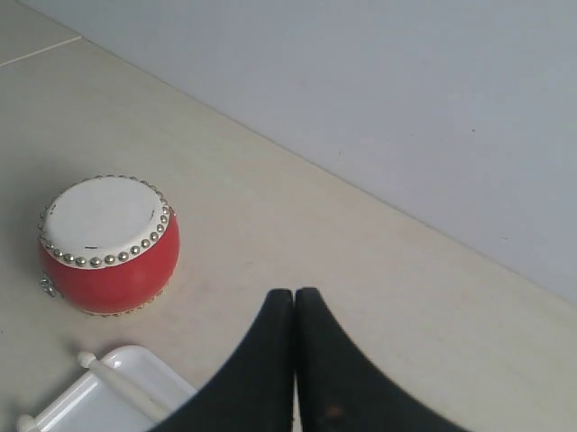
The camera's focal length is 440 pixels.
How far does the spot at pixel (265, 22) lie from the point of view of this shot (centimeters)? Its depth is about 61.3 cm.
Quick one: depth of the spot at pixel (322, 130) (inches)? Close to 26.1 in.
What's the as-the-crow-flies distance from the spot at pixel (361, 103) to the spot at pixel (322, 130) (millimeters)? Best guess: 87 mm.
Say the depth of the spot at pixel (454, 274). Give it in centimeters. It's 59.1 cm away.
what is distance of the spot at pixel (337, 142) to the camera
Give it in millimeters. The camera is 657 mm from the spot at pixel (337, 142).
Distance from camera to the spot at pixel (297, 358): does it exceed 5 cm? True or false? True.
